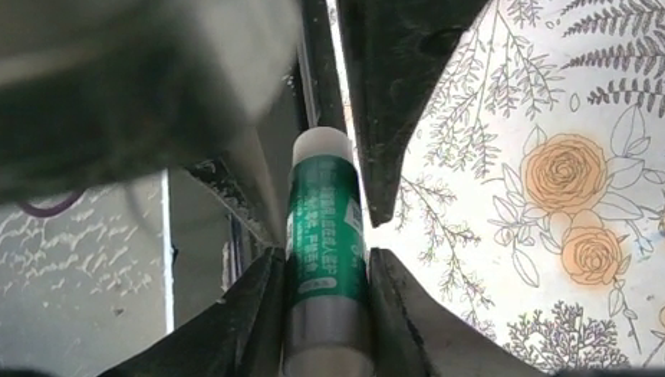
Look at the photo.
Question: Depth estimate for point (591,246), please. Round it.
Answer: 28 cm

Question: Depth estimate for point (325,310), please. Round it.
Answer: 13 cm

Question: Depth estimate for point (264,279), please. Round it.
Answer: 12 cm

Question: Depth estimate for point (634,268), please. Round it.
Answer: 27 cm

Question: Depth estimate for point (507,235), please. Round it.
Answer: 31 cm

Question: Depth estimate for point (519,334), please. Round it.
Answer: 29 cm

